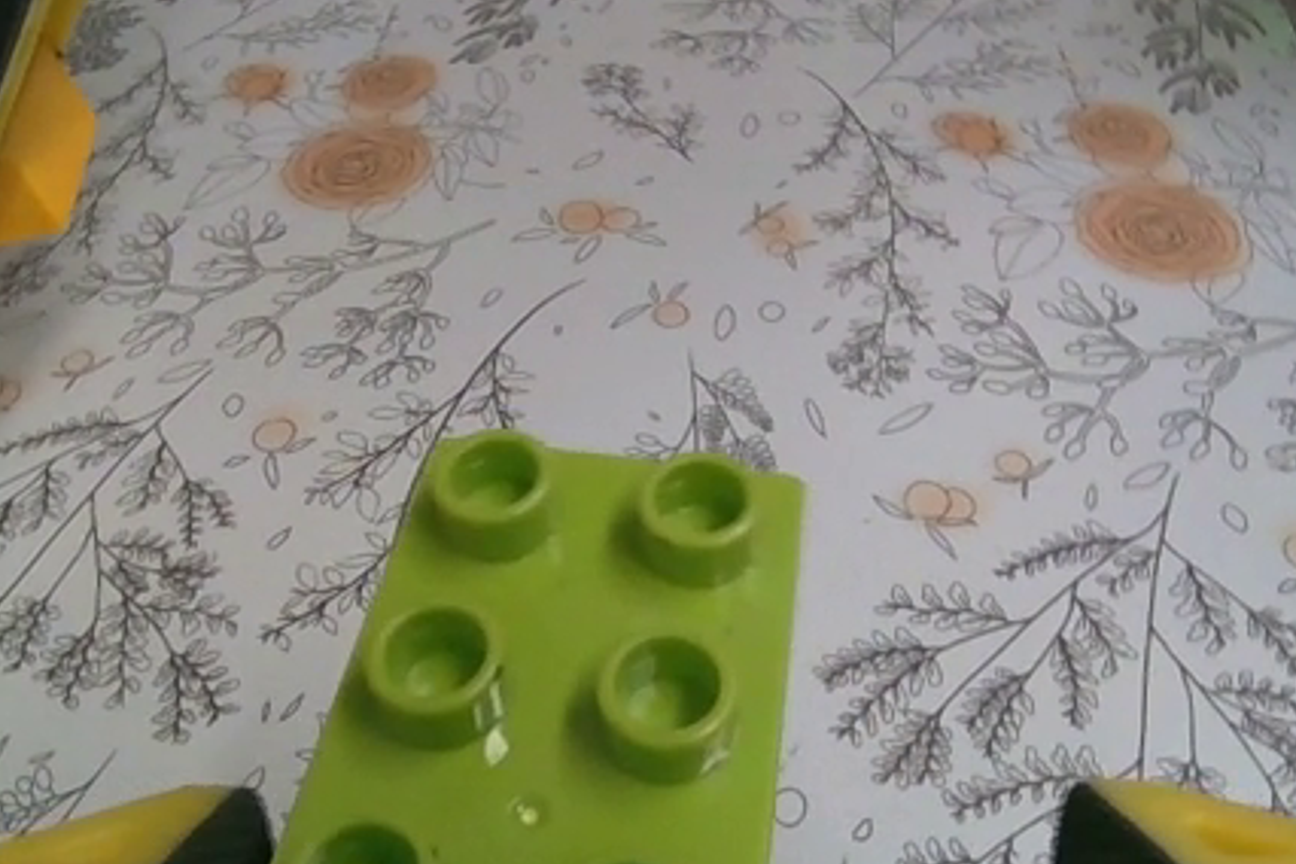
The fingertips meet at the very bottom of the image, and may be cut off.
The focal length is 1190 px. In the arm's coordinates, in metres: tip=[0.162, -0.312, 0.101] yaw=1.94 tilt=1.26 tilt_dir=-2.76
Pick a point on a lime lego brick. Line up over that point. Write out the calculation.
Lime lego brick: pixel (540, 725)
Where the gripper would land: (662, 840)
Offset right in the picture ~ -0.008 m
Offset up in the picture ~ 0.001 m
Picture right, in the arm's axes = (cos(yaw), sin(yaw)) = (cos(1.94), sin(1.94)) = (-0.361, 0.933)
Picture up, in the arm's axes = (-sin(yaw), cos(yaw)) = (-0.933, -0.361)
Move = offset right * picture right + offset up * picture up = -0.008 * (-0.361, 0.933) + 0.001 * (-0.933, -0.361) = (0.002, -0.008) m
Goal = tip + move = (0.162, -0.312) + (0.002, -0.008) = (0.164, -0.320) m
Length of the move = sqrt(0.002**2 + (-0.008)**2) = 0.008 m
Lined up already (within 0.02 m)? 0.008 < 0.02, so yes
